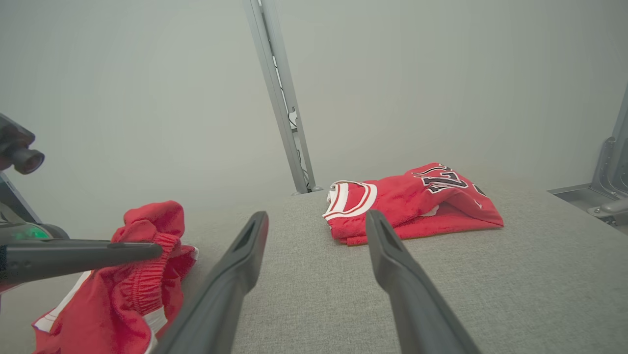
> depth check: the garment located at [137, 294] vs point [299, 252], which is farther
I think point [299, 252].
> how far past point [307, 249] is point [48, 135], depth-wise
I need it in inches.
15.8 inches, approximately.
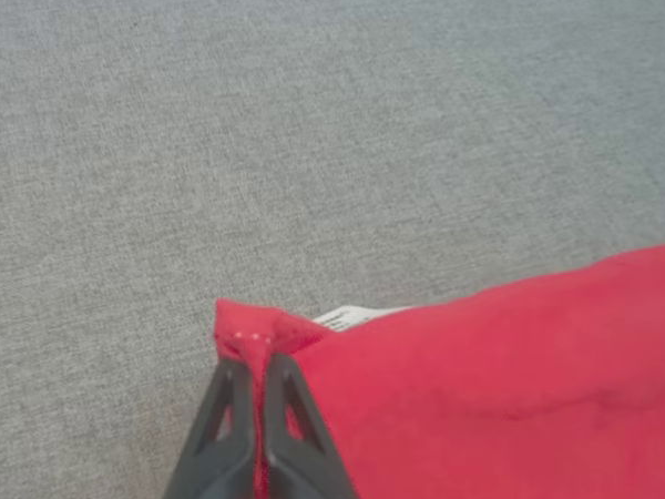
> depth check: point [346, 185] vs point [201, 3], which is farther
I think point [201, 3].
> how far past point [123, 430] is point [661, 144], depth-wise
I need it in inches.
3.9 inches, approximately.
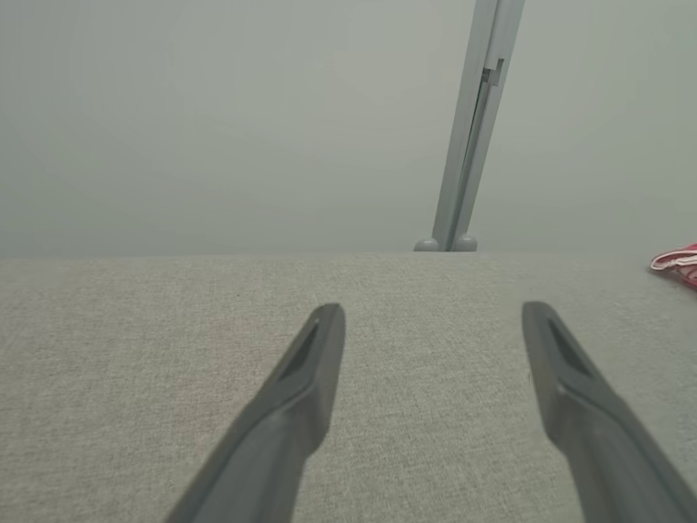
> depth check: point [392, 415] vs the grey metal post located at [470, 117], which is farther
I think the grey metal post located at [470, 117].
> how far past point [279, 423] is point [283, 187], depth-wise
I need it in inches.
20.7 inches, approximately.
